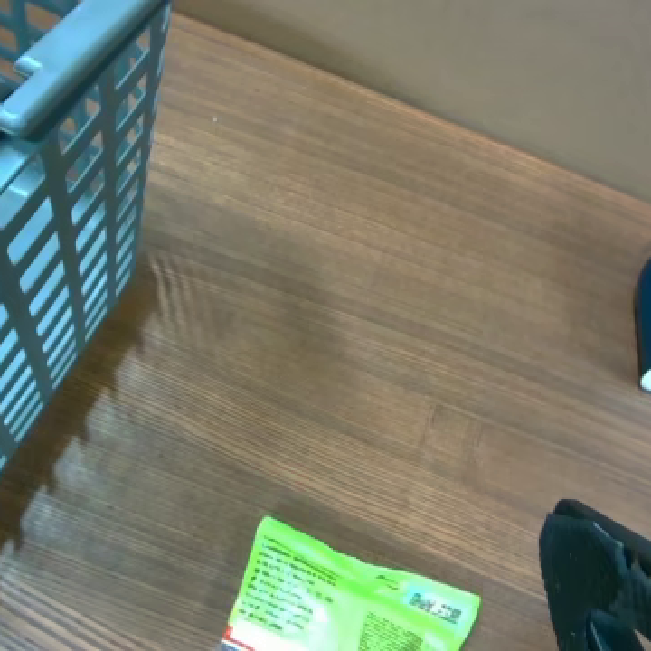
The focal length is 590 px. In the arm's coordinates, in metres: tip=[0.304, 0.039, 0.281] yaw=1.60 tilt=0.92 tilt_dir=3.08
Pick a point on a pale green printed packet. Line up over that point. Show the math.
Pale green printed packet: pixel (320, 603)
Spot straight below the gripper: (188, 594)
Error right in the picture ≈ 0.077 m
Error up in the picture ≈ -0.004 m
Picture right, in the arm's axes = (cos(yaw), sin(yaw)) = (cos(1.60), sin(1.60)) = (-0.029, 1.000)
Picture up, in the arm's axes = (-sin(yaw), cos(yaw)) = (-1.000, -0.029)
Move = error right · picture right + error up · picture up = 0.077 · (-0.029, 1.000) + (-0.004) · (-1.000, -0.029) = (0.002, 0.077) m
Goal = tip + move = (0.304, 0.039) + (0.002, 0.077) = (0.306, 0.116) m
Length of the move = √(0.002² + 0.077²) = 0.077 m
Lined up before moving (within 0.02 m)? 0.077 ≥ 0.02, so no
